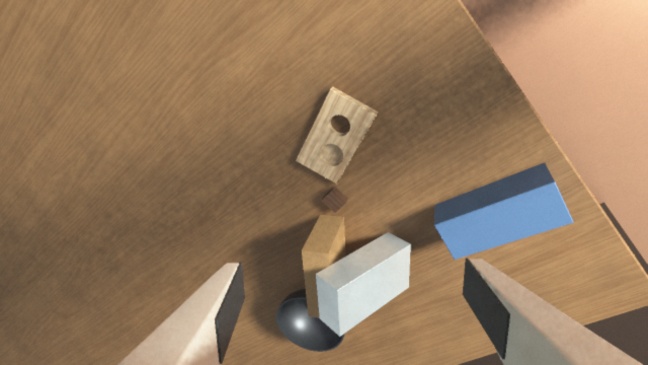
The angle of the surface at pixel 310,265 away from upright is 90 degrees.
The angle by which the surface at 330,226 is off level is 90 degrees.
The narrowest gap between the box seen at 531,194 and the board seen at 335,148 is 11.2 cm.
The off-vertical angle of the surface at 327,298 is 55 degrees.
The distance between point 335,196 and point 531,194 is 21.1 cm.
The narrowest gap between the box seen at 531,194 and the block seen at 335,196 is 10.5 cm.
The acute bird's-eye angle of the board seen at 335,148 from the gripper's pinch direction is 63 degrees.
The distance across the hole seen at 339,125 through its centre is 2.5 cm.
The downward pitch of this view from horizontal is 59 degrees.
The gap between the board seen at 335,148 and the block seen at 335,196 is 1.1 cm.
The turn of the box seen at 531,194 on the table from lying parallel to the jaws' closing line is 32 degrees.
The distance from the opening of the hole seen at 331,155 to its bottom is 0.8 cm.
